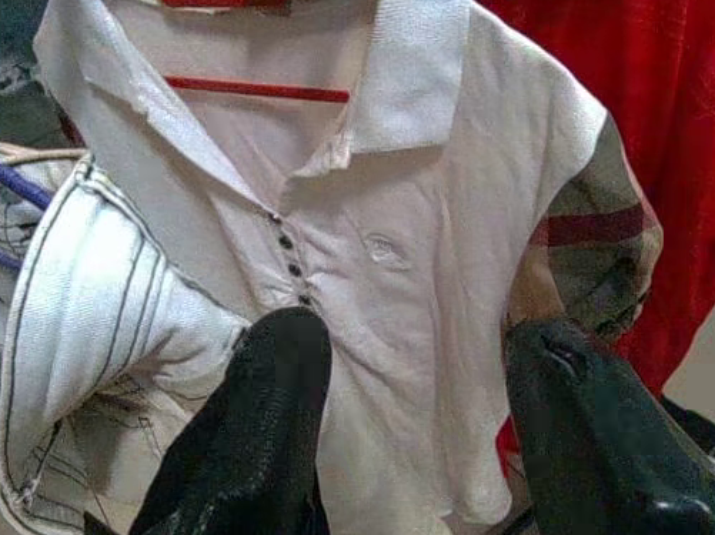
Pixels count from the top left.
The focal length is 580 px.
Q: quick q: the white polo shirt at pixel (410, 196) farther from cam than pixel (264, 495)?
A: Yep
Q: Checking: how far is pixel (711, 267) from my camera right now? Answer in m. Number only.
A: 0.397
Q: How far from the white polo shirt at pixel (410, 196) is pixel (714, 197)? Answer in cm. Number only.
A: 19.8
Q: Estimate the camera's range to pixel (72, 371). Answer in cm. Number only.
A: 16.5
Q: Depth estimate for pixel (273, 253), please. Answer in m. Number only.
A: 0.383
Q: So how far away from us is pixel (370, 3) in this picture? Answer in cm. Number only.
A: 27.3
